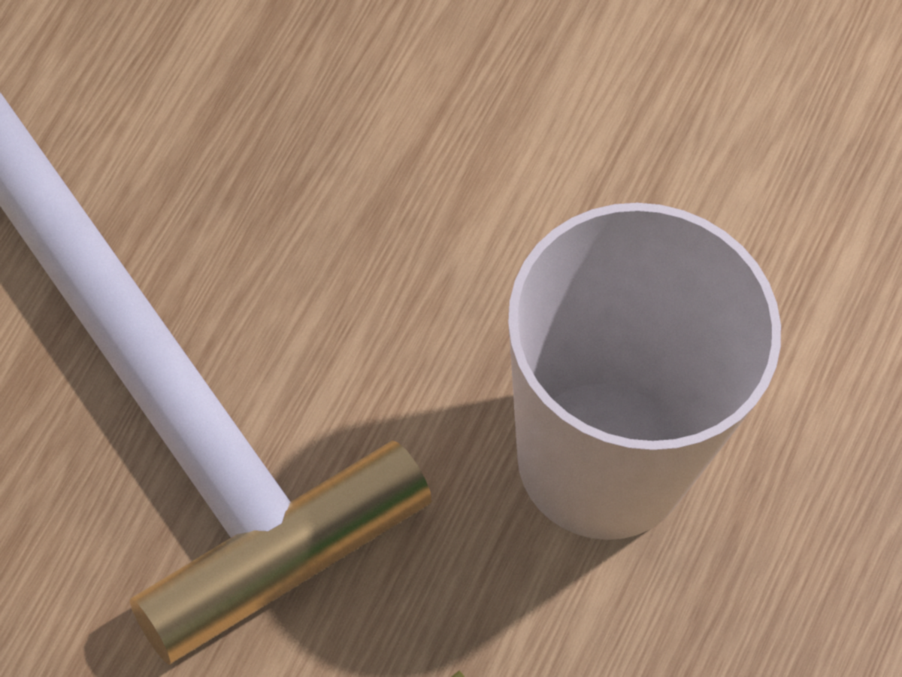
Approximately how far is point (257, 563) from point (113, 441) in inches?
3.23

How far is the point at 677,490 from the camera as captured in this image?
0.951 metres

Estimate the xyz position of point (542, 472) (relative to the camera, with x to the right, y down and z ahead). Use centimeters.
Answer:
(3.2, 4.7, 95.6)

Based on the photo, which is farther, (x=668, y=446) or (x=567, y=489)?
(x=567, y=489)

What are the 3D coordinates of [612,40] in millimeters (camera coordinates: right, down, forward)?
(64, -118, 1089)

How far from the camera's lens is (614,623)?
0.981 metres

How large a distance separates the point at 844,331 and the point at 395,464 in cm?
18.7

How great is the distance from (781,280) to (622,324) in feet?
0.301

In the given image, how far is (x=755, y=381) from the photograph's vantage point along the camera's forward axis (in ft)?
2.999

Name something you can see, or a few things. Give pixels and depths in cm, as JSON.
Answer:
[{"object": "cup", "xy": [634, 362], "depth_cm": 100.3}]

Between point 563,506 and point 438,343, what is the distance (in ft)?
0.294

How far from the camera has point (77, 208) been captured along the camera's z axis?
3.326ft

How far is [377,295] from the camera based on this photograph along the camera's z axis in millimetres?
1032

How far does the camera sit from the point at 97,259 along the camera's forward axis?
3.286 feet

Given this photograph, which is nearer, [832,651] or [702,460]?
[702,460]

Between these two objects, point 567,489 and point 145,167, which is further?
point 145,167

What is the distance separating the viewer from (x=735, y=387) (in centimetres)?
94.6

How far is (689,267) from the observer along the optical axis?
3.100 feet
